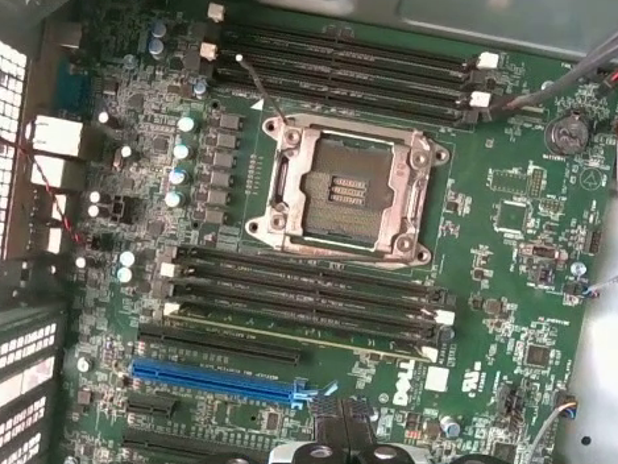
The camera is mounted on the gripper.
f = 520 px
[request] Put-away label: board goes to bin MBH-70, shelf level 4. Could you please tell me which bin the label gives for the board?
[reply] Bin MBH-70
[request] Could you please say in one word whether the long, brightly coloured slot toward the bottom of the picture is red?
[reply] Blue
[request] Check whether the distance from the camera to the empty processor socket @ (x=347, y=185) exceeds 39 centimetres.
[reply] No.
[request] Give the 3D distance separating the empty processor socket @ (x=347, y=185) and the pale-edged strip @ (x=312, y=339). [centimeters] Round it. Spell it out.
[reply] Nine centimetres.
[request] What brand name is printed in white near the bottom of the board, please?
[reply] The word DELL
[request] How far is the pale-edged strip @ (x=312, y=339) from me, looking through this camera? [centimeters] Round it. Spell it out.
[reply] Twenty-nine centimetres.
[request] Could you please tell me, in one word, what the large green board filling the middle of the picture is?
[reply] Motherboard
